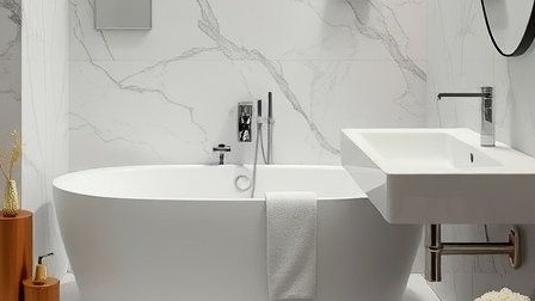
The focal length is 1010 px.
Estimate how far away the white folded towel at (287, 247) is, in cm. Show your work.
Endpoints: (291, 193), (291, 300)
True size ≈ 38.9 cm
Apparent size = 300 − 193 = 107 px
Depth = focal length × true size / apparent size = 1010 × 38.9 / 107 = 367.2 cm
